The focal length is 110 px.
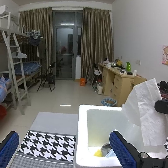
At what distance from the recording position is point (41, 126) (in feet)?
1.327

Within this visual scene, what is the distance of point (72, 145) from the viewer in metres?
0.332

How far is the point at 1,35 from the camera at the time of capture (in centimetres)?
152.1

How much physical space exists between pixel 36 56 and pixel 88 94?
2238 millimetres

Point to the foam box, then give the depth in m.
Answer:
(81, 136), 0.171 m

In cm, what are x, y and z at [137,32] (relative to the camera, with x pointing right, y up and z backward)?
(126.1, 121.1, -210.4)

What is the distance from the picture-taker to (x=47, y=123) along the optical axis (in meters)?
0.429

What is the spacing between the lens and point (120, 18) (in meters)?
2.861

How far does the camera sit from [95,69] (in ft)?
10.839

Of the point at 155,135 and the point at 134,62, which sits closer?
the point at 155,135

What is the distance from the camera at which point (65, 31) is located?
3.601 meters

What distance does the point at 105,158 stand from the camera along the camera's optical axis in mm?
128

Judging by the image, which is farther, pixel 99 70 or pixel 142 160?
pixel 99 70

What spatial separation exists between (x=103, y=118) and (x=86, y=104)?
2049 millimetres

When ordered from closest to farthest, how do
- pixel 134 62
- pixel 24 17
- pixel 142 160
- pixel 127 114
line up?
pixel 142 160 → pixel 127 114 → pixel 134 62 → pixel 24 17

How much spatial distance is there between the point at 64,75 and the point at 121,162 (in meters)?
4.043

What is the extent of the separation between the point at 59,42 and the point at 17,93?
108.05 inches

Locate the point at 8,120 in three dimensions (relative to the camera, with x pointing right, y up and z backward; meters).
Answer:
(-1.217, -0.574, -1.410)
